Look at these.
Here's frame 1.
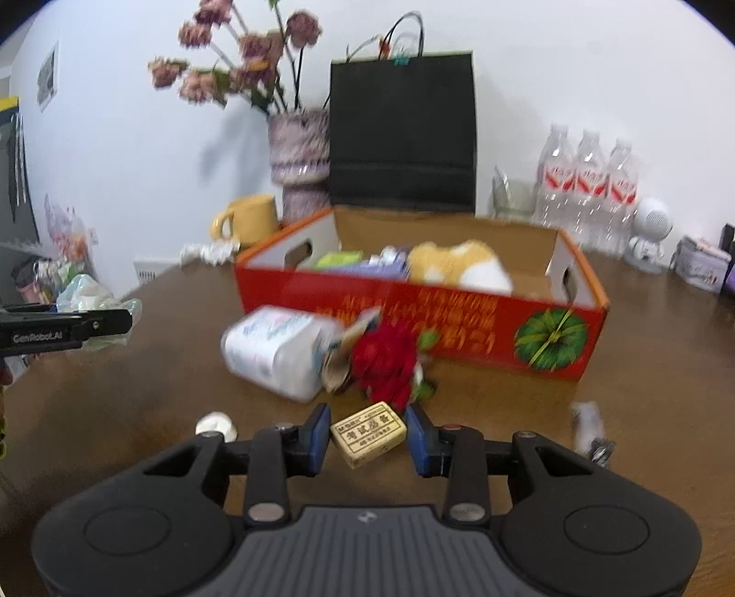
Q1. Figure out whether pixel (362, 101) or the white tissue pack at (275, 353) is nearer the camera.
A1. the white tissue pack at (275, 353)

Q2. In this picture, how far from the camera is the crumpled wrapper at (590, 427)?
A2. 7.9 inches

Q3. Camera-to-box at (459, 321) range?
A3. 10.2 inches

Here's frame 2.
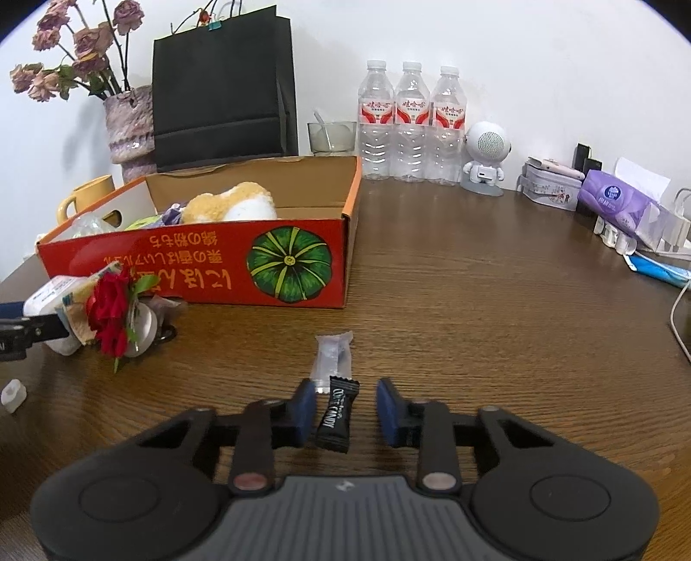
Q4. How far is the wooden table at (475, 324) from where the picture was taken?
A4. 8.9 inches

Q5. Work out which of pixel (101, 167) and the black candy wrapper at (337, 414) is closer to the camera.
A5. the black candy wrapper at (337, 414)

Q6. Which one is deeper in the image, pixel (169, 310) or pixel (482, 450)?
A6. pixel (169, 310)

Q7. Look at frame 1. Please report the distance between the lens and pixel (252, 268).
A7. 11.9 inches

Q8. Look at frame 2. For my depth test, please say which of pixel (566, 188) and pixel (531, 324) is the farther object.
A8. pixel (566, 188)

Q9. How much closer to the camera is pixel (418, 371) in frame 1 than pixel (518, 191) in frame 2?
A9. 12.7 inches

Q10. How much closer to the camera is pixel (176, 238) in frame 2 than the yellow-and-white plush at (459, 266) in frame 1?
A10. 5.1 inches

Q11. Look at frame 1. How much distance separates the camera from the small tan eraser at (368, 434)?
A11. 4.9 inches

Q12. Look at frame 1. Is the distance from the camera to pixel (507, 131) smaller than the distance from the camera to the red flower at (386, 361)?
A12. no

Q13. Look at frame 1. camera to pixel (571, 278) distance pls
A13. 12.5 inches

